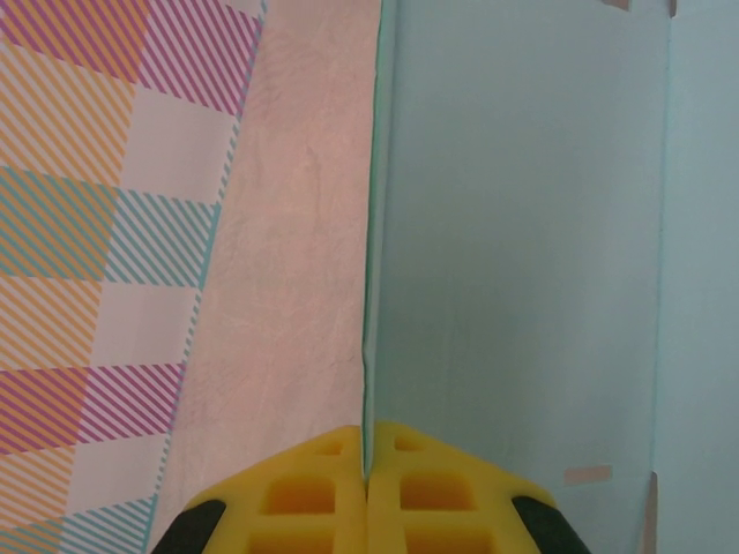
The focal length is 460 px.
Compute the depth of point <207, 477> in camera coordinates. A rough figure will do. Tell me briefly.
Approximately 16 in.
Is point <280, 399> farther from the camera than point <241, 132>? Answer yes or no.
No
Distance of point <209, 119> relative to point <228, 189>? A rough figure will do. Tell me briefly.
Around 3 in.
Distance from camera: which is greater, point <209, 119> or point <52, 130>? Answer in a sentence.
Point <209, 119> sits farther back.
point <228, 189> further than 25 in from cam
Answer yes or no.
No
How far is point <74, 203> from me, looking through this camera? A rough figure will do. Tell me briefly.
Roughly 15 in from the viewpoint.
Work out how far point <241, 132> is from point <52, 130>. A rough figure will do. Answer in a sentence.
It comes to 6 in.
